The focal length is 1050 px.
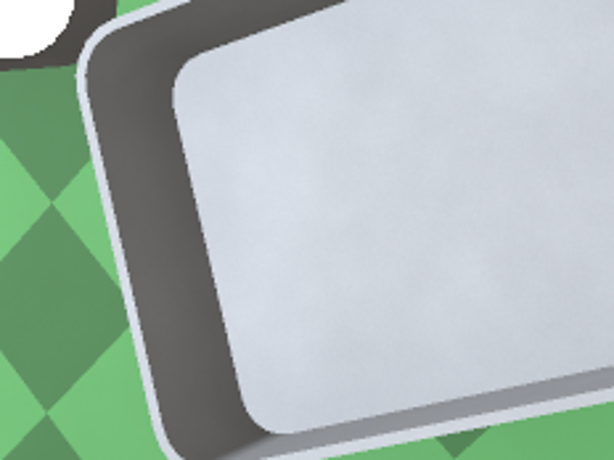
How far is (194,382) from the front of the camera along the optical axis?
12.25 inches

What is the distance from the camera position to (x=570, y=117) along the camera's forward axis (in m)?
0.292

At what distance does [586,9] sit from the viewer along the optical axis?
0.951 feet

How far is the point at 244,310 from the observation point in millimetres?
333

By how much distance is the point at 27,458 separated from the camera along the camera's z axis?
37.1cm

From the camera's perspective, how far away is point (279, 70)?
32.8cm

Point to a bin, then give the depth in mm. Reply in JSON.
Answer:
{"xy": [467, 165], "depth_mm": 304}

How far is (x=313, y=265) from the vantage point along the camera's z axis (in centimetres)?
32.4

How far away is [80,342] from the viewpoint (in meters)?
0.362
